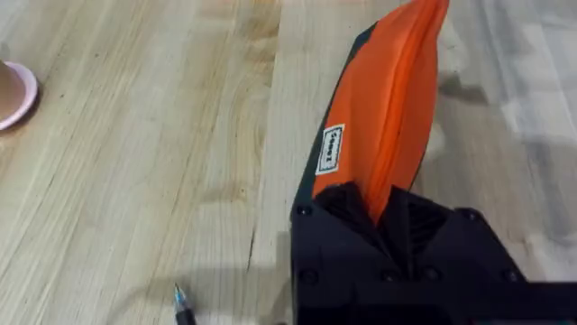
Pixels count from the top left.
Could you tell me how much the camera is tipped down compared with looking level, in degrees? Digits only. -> 64
